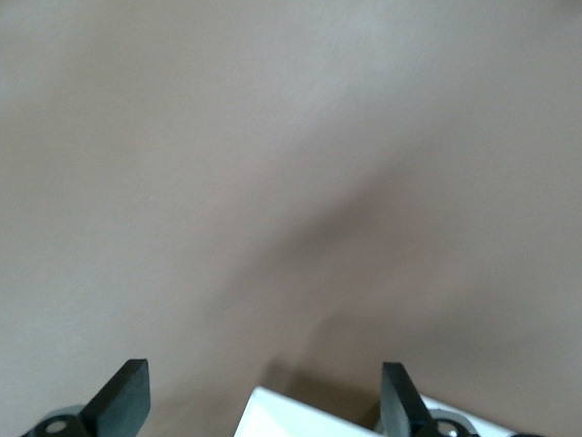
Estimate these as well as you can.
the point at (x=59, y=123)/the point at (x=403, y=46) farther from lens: the point at (x=59, y=123)
